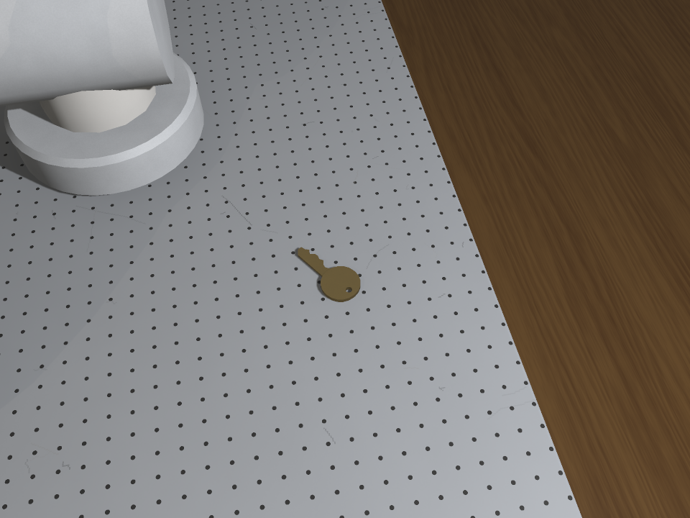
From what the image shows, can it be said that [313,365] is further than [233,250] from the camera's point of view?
No

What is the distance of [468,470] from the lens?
0.34 metres

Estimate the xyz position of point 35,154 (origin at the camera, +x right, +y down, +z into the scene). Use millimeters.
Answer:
(-202, -68, 426)

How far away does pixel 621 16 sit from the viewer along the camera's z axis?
1.91 meters

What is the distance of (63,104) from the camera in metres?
0.42

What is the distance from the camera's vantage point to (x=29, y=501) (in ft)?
1.09

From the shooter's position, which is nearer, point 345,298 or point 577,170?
point 345,298

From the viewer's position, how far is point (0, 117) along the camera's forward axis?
0.49 m

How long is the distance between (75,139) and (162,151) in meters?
0.06

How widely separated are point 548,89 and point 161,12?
58.50 inches

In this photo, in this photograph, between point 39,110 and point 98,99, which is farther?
point 39,110

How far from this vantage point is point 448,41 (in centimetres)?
184.7

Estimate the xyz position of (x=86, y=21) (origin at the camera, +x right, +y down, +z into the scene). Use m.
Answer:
(-0.144, -0.132, 0.363)

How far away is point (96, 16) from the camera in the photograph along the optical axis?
1.187 ft

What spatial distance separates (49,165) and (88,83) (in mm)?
67

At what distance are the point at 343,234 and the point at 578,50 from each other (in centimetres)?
163.8

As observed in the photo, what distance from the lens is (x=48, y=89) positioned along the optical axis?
1.288 feet
